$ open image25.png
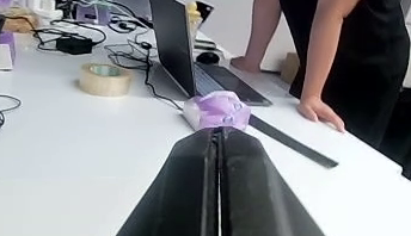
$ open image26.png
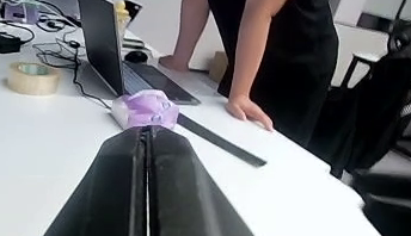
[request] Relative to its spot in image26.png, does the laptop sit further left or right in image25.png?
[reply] right
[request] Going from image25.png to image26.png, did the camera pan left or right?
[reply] right
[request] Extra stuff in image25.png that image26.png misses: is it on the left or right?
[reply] left
